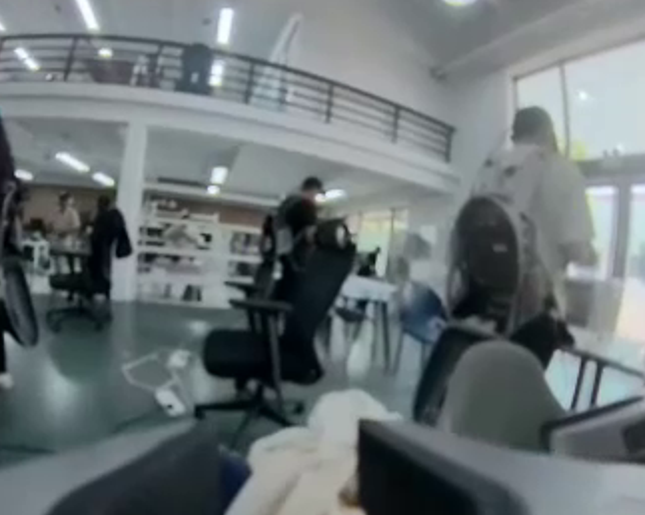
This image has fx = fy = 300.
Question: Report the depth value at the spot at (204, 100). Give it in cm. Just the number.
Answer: 338.0

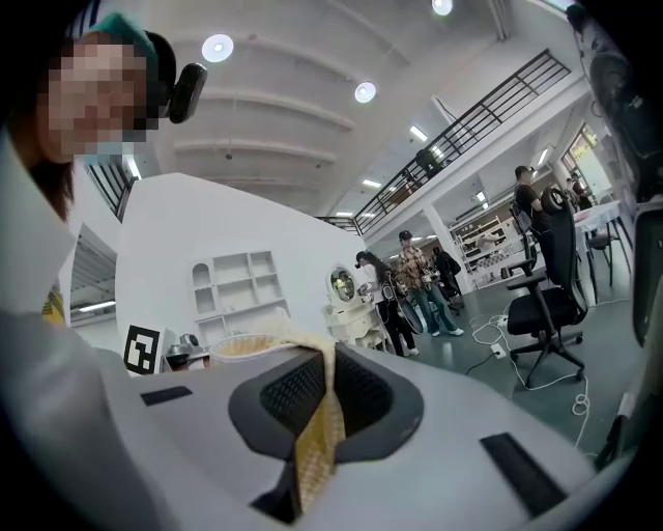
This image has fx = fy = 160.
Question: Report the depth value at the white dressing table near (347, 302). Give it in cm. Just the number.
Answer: 226.2

